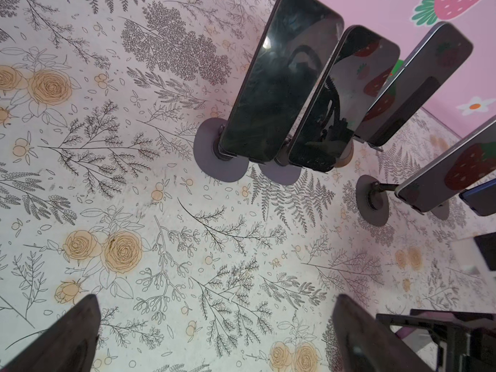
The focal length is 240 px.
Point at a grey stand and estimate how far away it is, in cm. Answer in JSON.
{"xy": [226, 168], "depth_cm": 32.5}
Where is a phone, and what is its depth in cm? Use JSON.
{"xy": [303, 29], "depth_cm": 21.2}
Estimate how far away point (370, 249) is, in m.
0.40
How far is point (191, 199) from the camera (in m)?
0.30
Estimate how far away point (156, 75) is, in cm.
31.6
